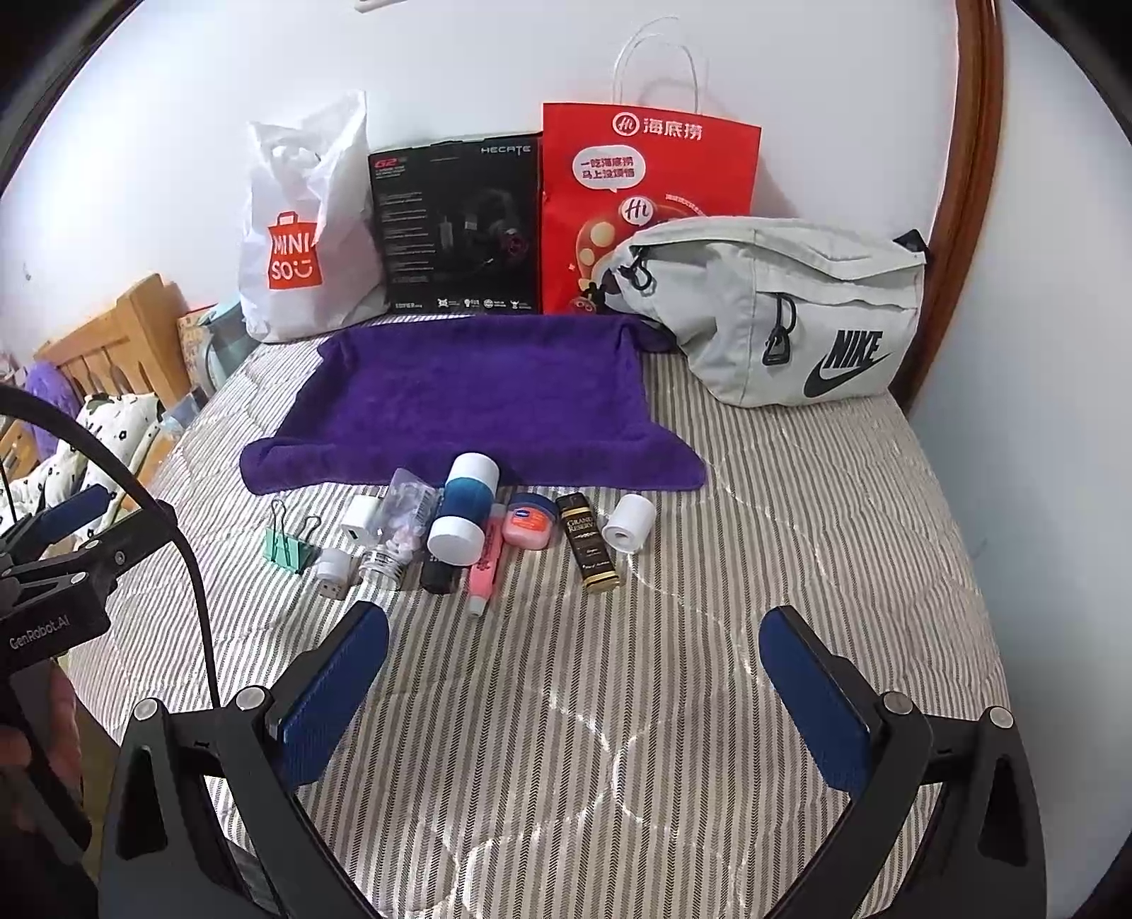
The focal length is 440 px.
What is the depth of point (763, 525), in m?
0.318
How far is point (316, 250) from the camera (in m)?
0.395
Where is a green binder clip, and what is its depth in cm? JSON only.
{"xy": [292, 553], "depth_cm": 27.6}
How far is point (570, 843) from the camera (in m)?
0.174
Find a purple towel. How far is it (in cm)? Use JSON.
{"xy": [540, 394], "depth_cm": 41.0}
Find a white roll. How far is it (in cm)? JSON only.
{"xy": [630, 522], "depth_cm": 28.8}
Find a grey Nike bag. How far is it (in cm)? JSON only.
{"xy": [776, 311], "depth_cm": 33.4}
